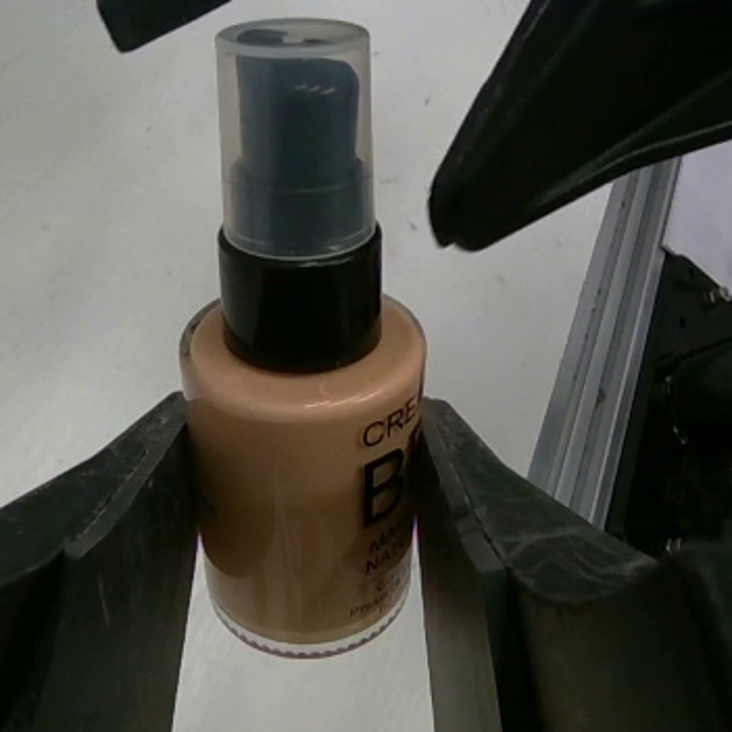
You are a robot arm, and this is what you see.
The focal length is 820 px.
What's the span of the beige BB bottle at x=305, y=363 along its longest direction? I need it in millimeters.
Around 95 millimeters
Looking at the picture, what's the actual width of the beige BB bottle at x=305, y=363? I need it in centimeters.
Around 3 centimeters
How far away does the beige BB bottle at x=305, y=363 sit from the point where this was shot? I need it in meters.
Around 0.11 meters
